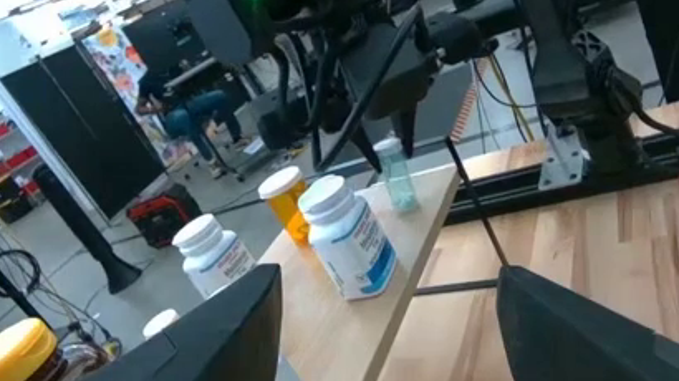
To crop this photo so the white bottle seen at (346, 237) stays in but the yellow cap seen at (12, 355) is cut off, which side should I trim from, right or left? left
To guide a person at the camera from the yellow cap seen at (12, 355) to the white cap seen at (288, 178), do I say go right or left? right
If the yellow cap seen at (12, 355) and the white bottle seen at (346, 237) swapped places, would the yellow cap seen at (12, 355) end up closer to the camera than it is now? no
Would it be incorrect to say the yellow cap seen at (12, 355) sits farther from the lens than the white cap seen at (288, 178)? yes
